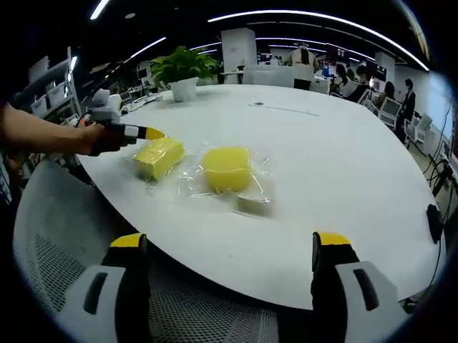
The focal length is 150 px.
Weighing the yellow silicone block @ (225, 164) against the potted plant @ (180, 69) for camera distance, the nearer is the yellow silicone block.
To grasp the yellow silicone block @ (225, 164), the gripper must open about 6.3 centimeters.
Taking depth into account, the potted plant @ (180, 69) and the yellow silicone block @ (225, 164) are 68.0 centimeters apart.
